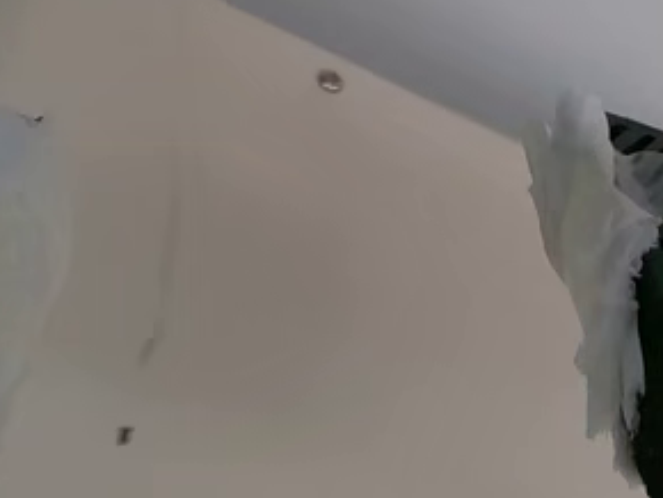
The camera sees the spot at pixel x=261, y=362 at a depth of 37cm.
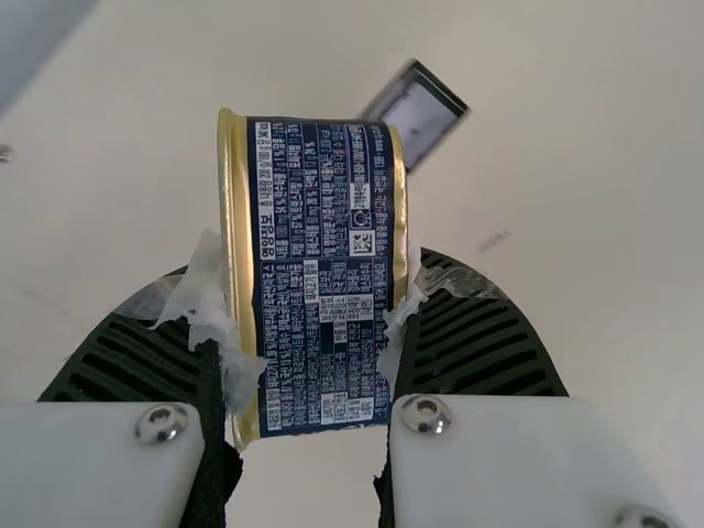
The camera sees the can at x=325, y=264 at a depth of 11cm.
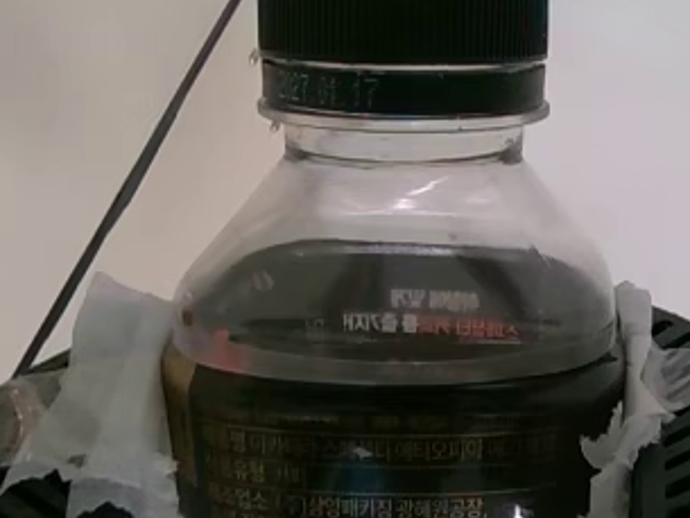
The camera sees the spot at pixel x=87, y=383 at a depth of 11cm.
